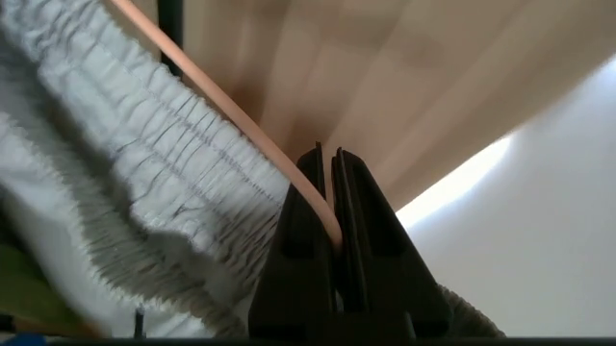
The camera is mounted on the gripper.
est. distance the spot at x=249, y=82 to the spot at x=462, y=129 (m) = 0.52
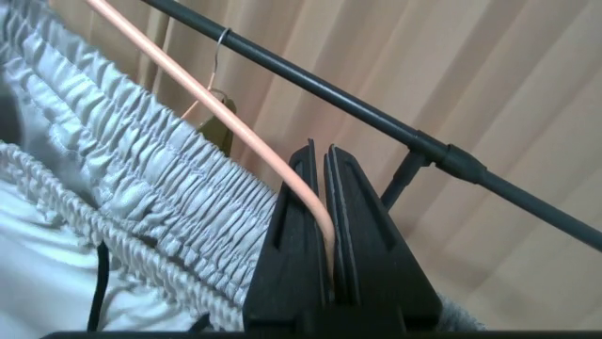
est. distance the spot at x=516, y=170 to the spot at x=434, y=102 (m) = 0.20
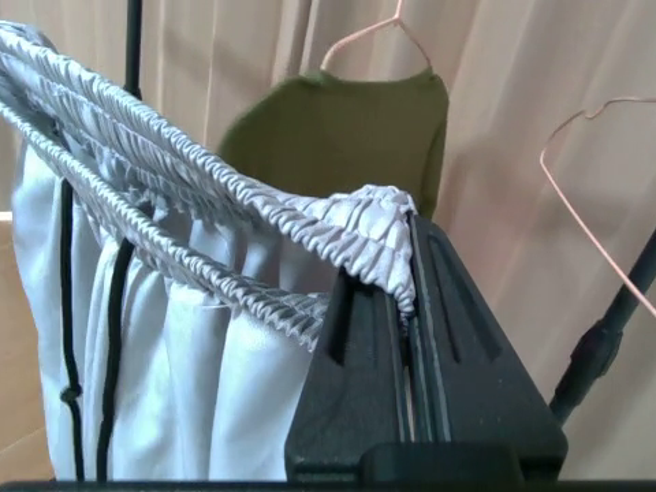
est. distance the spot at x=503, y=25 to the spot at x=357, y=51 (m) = 0.21
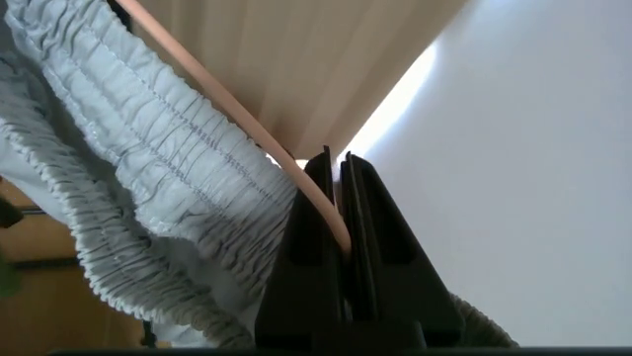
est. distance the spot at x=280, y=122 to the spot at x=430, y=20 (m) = 0.56
